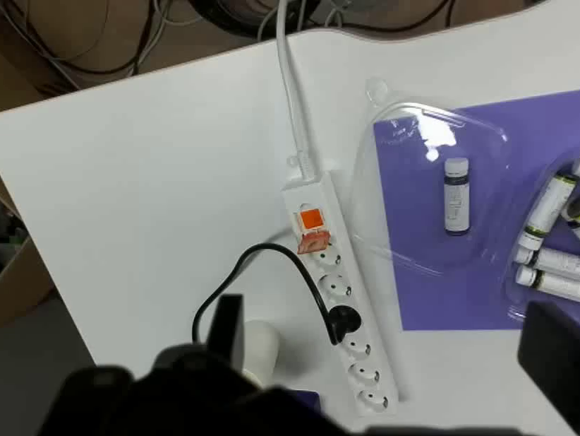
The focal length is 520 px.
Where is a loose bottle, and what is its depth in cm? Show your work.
Pixel: (457, 198)
Opposite edges: (456, 157), (457, 234)
Size in pixels = √((457 − 456)² + (234 − 157)²) = 77 px
True size ≈ 8.3 cm
Distance = focal length × true size / size in pixels = 520 × 8.3 / 77 = 56.1 cm
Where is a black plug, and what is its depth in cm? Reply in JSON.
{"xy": [344, 321], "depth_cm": 60.9}
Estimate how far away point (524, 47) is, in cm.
46.3
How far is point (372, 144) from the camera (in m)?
0.544
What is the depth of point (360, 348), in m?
0.640
